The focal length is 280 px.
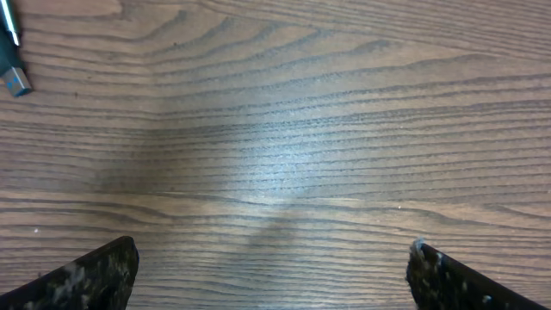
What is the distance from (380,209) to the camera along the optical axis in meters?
0.200

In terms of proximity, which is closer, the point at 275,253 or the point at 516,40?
the point at 275,253

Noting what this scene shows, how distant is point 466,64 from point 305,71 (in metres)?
0.133

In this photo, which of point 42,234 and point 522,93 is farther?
point 522,93

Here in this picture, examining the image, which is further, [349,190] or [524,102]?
[524,102]

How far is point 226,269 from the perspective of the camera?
0.588ft

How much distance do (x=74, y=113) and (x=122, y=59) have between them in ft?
0.144

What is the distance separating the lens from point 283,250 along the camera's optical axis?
18.6 centimetres

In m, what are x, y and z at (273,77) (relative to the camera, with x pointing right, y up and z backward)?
(-0.002, 0.054, -0.192)

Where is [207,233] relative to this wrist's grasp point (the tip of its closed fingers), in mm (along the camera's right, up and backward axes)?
(-43, -16, -83)

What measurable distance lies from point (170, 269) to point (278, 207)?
7.8cm

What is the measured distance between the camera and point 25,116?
0.164 m

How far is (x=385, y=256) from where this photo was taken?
0.652 ft

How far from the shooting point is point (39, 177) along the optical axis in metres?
0.164

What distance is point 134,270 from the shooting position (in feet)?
0.309

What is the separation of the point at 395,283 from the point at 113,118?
0.725 ft

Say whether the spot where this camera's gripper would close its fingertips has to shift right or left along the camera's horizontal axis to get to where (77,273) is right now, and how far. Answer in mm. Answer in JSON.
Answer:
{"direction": "left", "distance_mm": 47}

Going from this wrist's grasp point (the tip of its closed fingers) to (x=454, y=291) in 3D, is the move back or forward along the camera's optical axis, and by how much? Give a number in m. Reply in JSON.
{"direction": "back", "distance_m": 0.023}

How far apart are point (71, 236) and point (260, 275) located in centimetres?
11.7

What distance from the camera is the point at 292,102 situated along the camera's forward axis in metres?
0.193

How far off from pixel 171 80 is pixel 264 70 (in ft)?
0.202

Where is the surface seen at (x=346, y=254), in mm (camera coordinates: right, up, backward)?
(49, -68, -194)

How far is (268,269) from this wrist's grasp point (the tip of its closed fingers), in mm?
98

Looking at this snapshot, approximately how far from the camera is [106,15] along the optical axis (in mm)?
176

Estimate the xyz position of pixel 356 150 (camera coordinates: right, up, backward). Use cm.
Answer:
(5.7, 0.4, -20.0)
